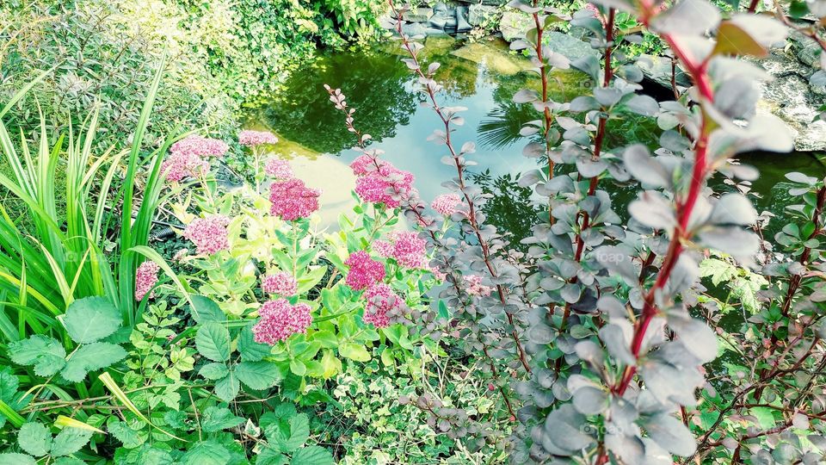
The span of the pink flower cluster at x=381, y=181 along its longest direction is 0.105 meters.
End to end, the green leaf at x=91, y=360 spans about 0.095 meters.
